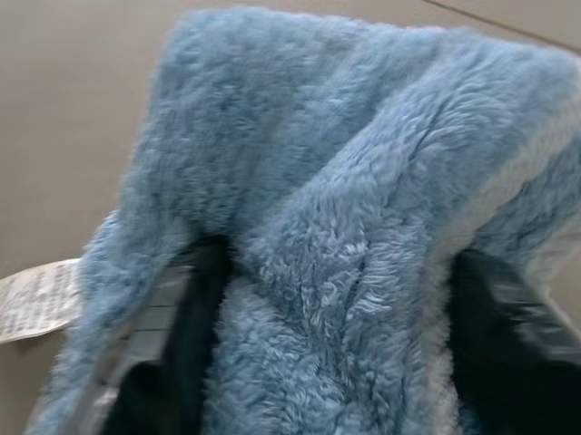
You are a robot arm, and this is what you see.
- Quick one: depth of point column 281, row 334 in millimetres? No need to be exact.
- Looks like 75 mm.
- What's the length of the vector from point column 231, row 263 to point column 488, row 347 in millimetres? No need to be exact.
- ~59 mm
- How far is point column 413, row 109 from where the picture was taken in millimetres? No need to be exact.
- The depth is 78 mm.
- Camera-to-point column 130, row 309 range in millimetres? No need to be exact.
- The camera is 81 mm from point column 130, row 309.
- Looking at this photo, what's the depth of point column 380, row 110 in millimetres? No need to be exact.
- I'd say 84 mm.
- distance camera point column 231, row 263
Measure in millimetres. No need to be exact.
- About 91 mm from the camera.
